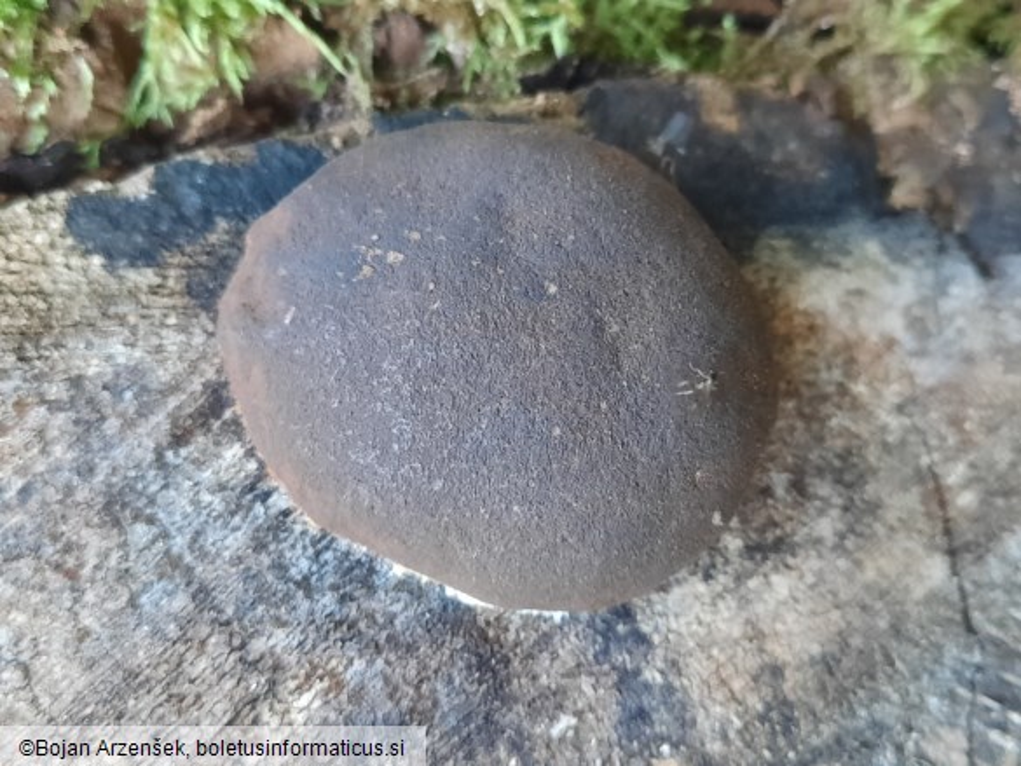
The camera is separated from the dark brown dome at (501, 363) by 0.130 meters.
Width-wise, the dark brown dome at (501, 363) comes in at 0.050 meters.
